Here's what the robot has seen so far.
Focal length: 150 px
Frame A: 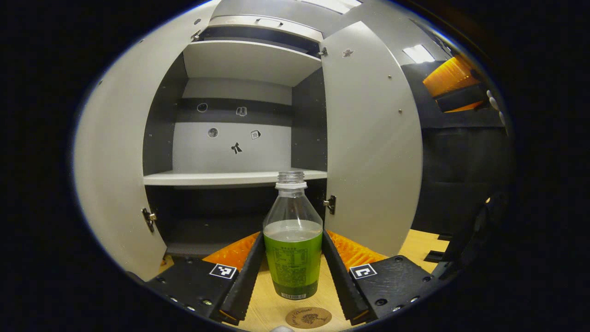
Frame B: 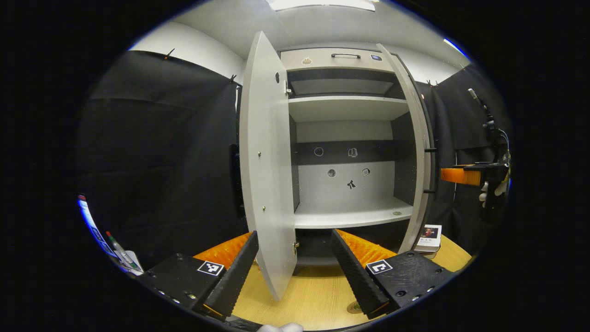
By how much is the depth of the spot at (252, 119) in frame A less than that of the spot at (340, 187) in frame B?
137mm

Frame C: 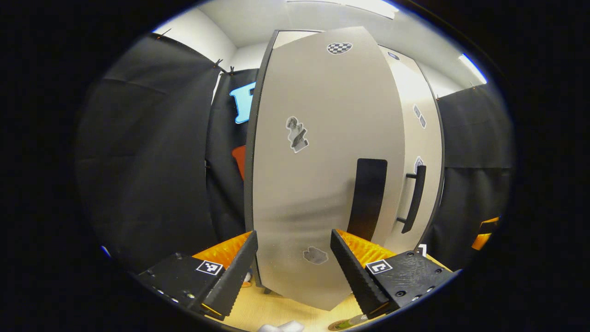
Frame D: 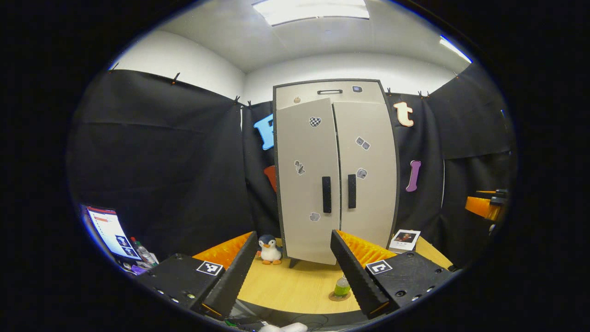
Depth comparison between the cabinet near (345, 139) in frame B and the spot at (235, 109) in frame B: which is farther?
the spot at (235, 109) in frame B

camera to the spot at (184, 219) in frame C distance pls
around 625mm

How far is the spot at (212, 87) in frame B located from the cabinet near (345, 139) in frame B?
around 952mm

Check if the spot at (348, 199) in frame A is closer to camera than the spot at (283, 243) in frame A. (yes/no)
no

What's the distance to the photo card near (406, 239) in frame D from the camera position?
around 553mm

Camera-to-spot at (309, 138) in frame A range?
around 501mm

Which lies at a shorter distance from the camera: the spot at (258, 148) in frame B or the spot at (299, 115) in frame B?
the spot at (258, 148) in frame B

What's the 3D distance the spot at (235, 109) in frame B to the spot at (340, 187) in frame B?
around 1003mm

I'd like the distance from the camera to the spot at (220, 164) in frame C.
around 875mm

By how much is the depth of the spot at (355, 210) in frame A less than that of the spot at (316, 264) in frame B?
137mm

